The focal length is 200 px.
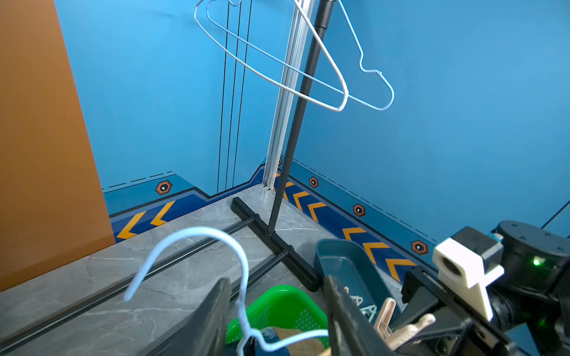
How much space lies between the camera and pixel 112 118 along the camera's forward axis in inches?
16.83

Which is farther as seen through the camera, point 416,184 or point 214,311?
point 416,184

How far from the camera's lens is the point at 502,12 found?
1.343 feet

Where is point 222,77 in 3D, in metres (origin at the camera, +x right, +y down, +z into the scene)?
(-0.164, -0.263, 0.577)

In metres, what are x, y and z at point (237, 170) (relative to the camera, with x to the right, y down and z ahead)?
(-0.167, -0.016, 0.798)

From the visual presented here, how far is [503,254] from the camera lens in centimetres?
22.9

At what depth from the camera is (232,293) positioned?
81mm

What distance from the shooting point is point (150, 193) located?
565mm

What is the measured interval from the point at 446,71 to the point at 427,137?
150mm

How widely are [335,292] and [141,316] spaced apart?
502 millimetres

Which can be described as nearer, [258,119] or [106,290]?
[106,290]

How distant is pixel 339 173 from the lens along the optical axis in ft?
2.40

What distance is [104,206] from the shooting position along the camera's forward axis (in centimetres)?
48.7

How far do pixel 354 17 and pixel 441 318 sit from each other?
0.69 m

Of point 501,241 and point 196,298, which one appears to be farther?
point 196,298

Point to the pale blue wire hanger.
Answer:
(200, 229)

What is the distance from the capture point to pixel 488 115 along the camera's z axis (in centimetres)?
45.7

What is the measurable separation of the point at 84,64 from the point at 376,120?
698 mm
